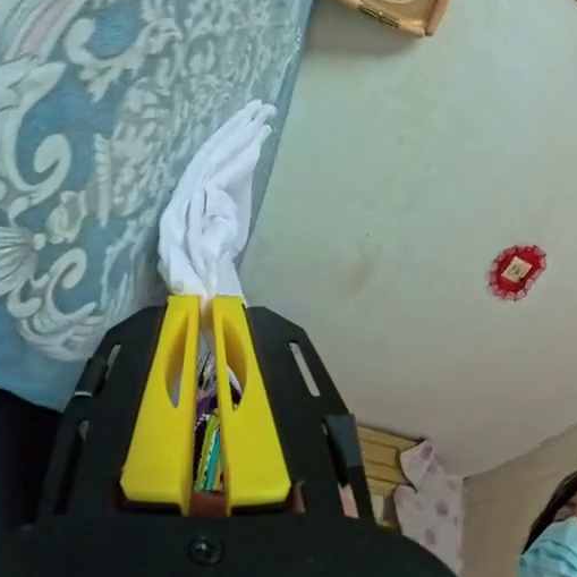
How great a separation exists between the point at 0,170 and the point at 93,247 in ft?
0.217

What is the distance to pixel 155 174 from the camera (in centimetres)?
18.0

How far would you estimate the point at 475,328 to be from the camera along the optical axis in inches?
57.62

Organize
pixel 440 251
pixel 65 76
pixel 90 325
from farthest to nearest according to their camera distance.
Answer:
pixel 440 251 → pixel 90 325 → pixel 65 76

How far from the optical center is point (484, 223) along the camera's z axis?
1.117m

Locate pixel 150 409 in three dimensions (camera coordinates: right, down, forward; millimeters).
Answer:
(-33, 30, 70)

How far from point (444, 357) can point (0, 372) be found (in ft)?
6.065

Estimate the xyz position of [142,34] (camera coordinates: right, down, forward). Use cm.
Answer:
(-5.4, -11.0, 10.1)

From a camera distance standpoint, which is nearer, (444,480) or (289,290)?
(289,290)

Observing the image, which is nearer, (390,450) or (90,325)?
(90,325)

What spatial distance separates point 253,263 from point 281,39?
3.307ft

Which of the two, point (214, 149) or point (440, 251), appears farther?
point (440, 251)

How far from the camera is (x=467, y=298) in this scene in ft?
4.457

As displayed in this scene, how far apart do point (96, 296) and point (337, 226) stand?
115.2 centimetres

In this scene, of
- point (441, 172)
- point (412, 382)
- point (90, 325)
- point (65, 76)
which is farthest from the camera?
point (412, 382)

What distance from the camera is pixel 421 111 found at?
90.1 cm

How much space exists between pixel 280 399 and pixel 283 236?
1.238 metres

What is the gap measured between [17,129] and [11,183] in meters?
0.017

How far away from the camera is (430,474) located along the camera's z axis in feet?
6.759

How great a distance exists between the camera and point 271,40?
1.292 ft

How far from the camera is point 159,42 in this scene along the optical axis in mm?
117

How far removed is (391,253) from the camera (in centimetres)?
127.8

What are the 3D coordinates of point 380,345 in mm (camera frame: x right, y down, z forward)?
(488, 285, 1652)
